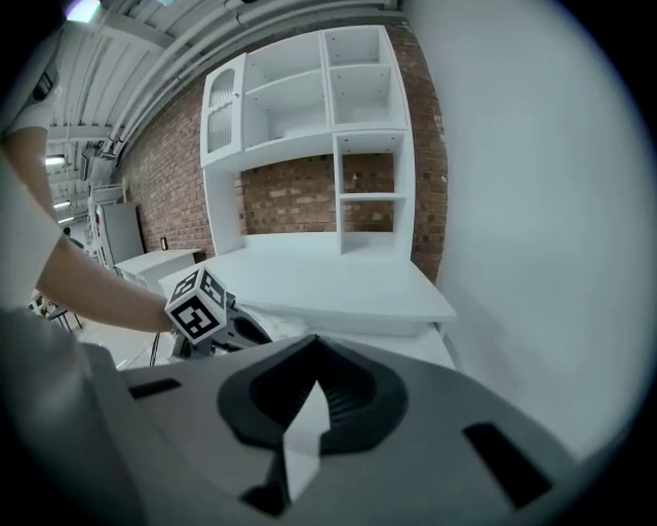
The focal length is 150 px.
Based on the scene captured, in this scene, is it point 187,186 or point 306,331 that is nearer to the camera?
point 306,331

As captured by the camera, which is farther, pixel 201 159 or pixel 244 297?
pixel 201 159

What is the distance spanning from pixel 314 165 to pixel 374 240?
541mm

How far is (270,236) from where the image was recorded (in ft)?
3.046

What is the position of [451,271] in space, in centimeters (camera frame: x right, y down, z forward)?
(69.3, 5.6, 70.7)

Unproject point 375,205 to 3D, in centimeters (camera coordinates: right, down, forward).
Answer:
(28.3, -30.8, 81.1)

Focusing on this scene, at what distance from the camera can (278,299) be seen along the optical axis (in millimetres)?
373

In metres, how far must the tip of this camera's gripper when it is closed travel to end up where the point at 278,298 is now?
0.293

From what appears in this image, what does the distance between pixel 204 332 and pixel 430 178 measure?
107.4 cm

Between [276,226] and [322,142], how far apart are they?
58.0 cm

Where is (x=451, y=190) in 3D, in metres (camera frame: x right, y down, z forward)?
(0.690, -0.385, 0.660)

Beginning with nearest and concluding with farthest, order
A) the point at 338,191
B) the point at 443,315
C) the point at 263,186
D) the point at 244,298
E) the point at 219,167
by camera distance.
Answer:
1. the point at 443,315
2. the point at 244,298
3. the point at 338,191
4. the point at 219,167
5. the point at 263,186

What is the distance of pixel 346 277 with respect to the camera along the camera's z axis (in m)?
0.465

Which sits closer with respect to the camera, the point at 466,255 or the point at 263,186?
the point at 466,255

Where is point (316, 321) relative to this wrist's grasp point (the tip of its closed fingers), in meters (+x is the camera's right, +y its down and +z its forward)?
(-0.014, 0.111, 0.303)

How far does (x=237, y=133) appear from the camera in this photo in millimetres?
525

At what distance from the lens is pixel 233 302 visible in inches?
10.18

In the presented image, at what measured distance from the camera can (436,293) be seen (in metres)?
0.341

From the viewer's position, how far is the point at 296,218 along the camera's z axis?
36.54 inches

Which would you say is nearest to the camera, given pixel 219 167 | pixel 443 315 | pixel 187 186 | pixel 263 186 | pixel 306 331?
pixel 443 315

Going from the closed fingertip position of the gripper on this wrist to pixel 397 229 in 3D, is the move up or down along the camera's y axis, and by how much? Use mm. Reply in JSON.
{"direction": "up", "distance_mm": 199}

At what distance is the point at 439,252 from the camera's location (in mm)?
809

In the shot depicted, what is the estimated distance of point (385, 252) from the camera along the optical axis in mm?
672

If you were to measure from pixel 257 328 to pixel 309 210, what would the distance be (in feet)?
2.479

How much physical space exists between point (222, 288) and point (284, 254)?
20.49 inches

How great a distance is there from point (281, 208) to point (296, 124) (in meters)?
0.495

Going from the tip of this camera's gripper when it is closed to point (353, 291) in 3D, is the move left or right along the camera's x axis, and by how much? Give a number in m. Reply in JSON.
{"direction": "right", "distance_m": 0.083}
